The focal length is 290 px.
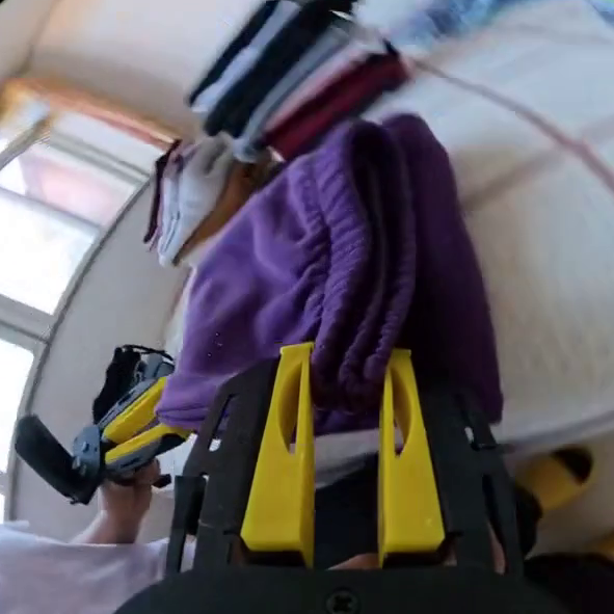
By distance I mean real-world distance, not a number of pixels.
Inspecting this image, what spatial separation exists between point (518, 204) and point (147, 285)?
5.161 ft

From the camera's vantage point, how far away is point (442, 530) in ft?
0.154

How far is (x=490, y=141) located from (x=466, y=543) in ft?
0.939

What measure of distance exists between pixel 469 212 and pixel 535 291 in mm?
81

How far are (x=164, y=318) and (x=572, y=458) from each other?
1.605 meters

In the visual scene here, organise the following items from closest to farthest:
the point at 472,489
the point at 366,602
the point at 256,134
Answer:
the point at 366,602, the point at 472,489, the point at 256,134

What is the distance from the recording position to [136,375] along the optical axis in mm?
720

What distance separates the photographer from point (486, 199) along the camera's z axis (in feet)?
0.608

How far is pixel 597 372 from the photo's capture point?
0.114 metres

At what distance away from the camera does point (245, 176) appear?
68.0 centimetres

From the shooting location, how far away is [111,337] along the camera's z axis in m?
1.194

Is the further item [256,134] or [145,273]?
[145,273]

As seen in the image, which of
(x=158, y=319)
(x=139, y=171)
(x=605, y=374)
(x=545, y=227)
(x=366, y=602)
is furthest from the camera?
(x=139, y=171)

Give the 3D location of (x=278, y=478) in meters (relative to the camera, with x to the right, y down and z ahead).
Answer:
(-0.008, 0.042, 0.065)

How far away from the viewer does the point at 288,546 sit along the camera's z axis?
0.163 feet

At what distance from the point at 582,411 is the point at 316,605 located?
0.198 meters

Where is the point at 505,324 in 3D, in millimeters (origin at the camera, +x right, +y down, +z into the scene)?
(116, 4, 149)

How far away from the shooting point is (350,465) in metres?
0.243

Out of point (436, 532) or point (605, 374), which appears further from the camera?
point (605, 374)

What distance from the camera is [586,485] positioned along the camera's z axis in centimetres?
32.0

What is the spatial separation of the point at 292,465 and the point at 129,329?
1449 millimetres

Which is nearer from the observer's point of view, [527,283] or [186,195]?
[527,283]

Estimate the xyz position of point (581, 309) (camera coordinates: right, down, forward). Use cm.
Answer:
(14.9, -1.0, 11.9)
